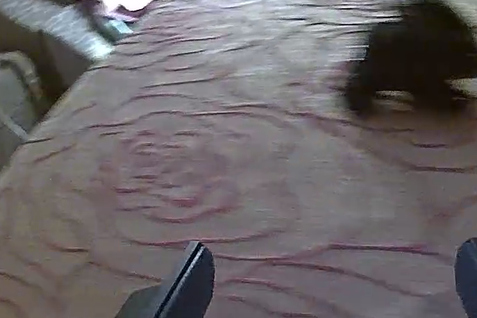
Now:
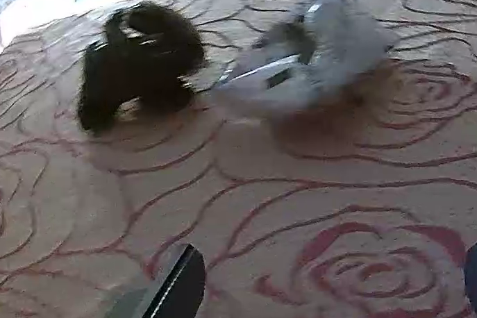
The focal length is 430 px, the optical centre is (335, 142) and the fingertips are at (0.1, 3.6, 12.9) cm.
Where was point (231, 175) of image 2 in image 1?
out of view
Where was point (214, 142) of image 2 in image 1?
out of view
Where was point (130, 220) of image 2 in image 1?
[437, 221]
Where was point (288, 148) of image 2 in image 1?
out of view
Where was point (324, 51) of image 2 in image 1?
out of view
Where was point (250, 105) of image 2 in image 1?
out of view
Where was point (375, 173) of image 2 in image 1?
out of view
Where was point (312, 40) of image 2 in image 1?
out of view
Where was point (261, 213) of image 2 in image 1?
out of view
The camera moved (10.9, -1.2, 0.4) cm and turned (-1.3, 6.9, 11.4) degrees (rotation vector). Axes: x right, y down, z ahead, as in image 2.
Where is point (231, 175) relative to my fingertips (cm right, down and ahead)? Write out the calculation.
Match in image 1: out of view, so can't triangulate
Depth by eye ≈ 17.1 cm
Right of the camera = (x - centre x) * depth / focal length = (231 - 335) * 17.1 / 430 = -4.1 cm
Down from the camera = (y - centre y) * depth / focal length = (175 - 142) * 17.1 / 430 = 1.3 cm
Offset = (right, down, depth) - fingertips = (-4.1, 1.3, 17.1) - (0.1, 3.6, 12.9) = (-4.2, -2.3, 4.2) cm
If I closed now, would that point be between the fingertips? no
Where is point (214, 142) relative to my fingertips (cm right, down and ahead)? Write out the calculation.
Match in image 1: out of view, so can't triangulate
Depth by eye ≈ 18.5 cm
Right of the camera ≈ -5.4 cm
Down from the camera ≈ 0.0 cm
Offset = (right, down, depth) - fingertips = (-5.4, 0.0, 18.5) - (0.1, 3.6, 12.9) = (-5.5, -3.6, 5.6) cm
If I closed now, would that point be between the fingertips? no
